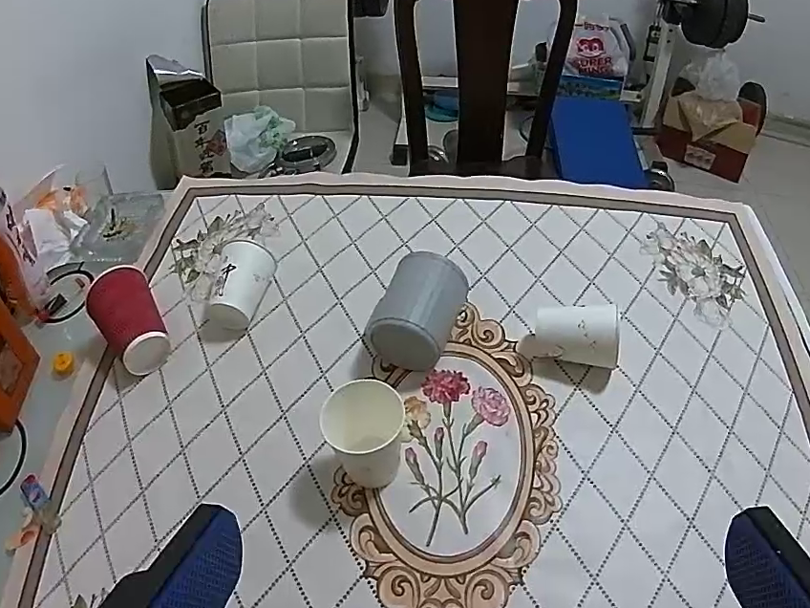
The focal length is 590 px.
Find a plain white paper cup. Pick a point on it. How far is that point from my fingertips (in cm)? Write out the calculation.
Where the fingertips would meet: at (487, 504), depth ≈ 12.9 cm
Plain white paper cup: at (575, 336), depth ≈ 59.5 cm
Ahead = object depth - fingertip depth = 59.5 - 12.9 = 46.6 cm
Right of the fingertips ≈ 9.4 cm
Down from the fingertips ≈ -4.2 cm
Straight-line distance = √(ahead² + right² + down²) = √(46.6² + 9.4² + (-4.2)²) = 47.7 cm
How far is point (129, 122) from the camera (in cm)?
101.6
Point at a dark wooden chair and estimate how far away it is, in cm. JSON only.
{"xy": [482, 67], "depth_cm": 127.8}
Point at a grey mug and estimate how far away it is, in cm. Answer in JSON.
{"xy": [415, 311], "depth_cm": 57.2}
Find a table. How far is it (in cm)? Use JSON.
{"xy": [678, 478], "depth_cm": 55.2}
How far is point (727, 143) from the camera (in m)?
2.085
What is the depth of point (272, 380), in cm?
59.7
